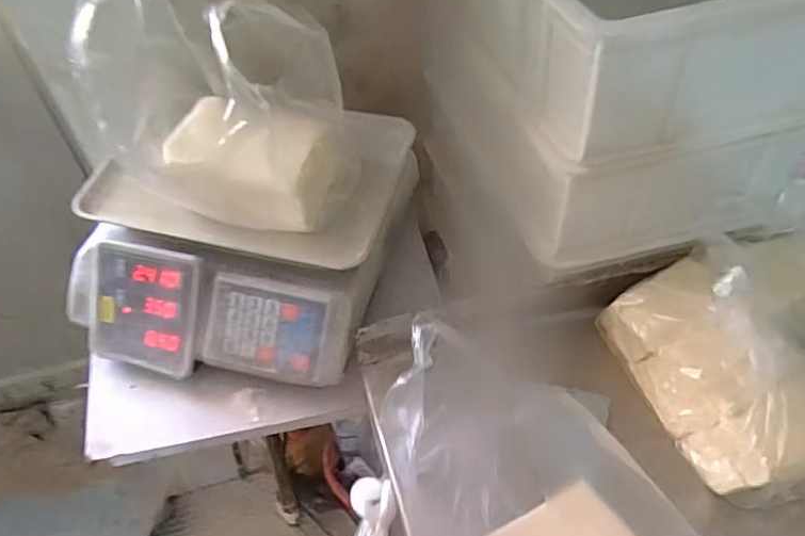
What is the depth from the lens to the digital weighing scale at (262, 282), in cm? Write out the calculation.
Opposite edges: (71, 201), (410, 201)
Actual size parallel to the image plane ≈ 38.0 cm
Apparent size = 410 − 71 = 339 px
Focal length ≈ 640 px
Distance = focal length × actual size / apparent size = 640 × 38.0 / 339 = 71.7 cm
